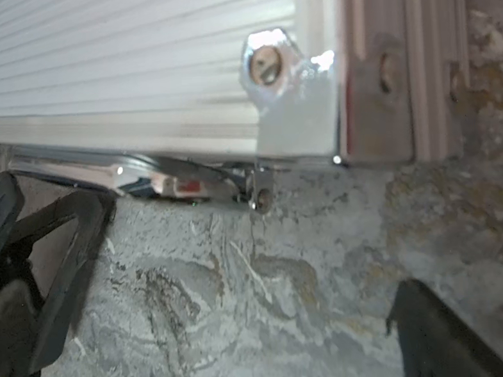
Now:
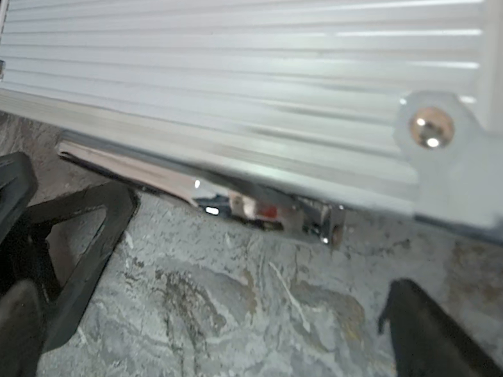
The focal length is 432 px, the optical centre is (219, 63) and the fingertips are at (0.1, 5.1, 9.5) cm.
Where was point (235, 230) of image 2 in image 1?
[198, 217]
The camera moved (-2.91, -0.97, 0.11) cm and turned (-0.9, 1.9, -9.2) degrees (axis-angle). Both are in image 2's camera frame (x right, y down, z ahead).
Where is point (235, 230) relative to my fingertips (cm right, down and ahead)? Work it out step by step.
Match in image 1: (198, 217)
Lens distortion: small
Corrected for the turn = (198, 217) rotated by (0.9, -1.9, 9.2) degrees = (160, 203)
Parallax in x = 160 - 235 = -75 px
Pixels from centre = 160 - 219 = -59 px
Depth = (focal length * move right - pixels from centre * move ahead) / parallax = (432 * (-2.91) - (-59) * 0.11) / (-75) = (-1257.12 - (-6.49)) / (-75) = -1250.63 / (-75) = 16.7 cm
Right of the camera ~ 0.6 cm
Down from the camera ~ 6.1 cm
From the fingertips = (right, down, depth) - fingertips = (0.6, 6.1, 16.7) - (0.1, 5.1, 9.5) = (0.5, 1.0, 7.2) cm
Would closing now pinch that exact spot? no
